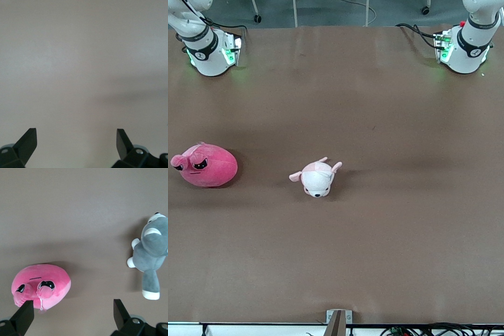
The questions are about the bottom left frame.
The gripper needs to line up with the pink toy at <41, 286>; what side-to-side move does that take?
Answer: 0.096 m to the left
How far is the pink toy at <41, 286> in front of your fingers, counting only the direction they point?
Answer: 0.186 m
